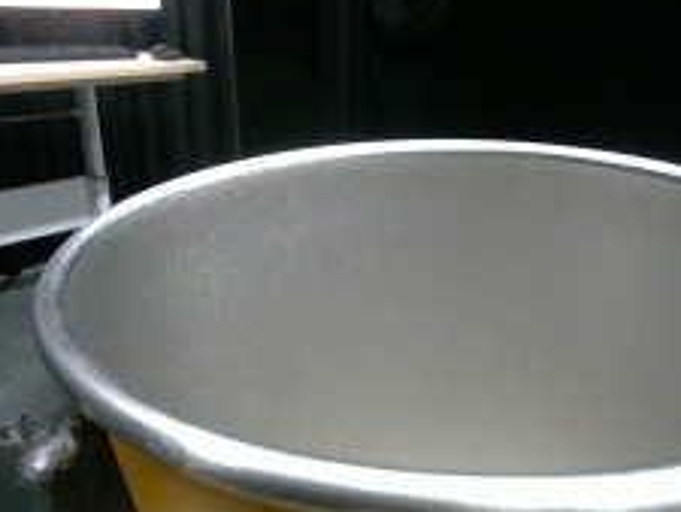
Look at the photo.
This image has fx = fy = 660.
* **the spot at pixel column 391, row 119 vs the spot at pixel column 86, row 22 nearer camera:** The spot at pixel column 391, row 119
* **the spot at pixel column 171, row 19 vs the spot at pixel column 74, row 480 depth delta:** 2.1 m
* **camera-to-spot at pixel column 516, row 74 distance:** 1.4 m
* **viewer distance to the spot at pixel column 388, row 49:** 1.6 m
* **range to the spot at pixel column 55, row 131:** 2.1 m
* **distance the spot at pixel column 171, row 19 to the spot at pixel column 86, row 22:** 0.3 m
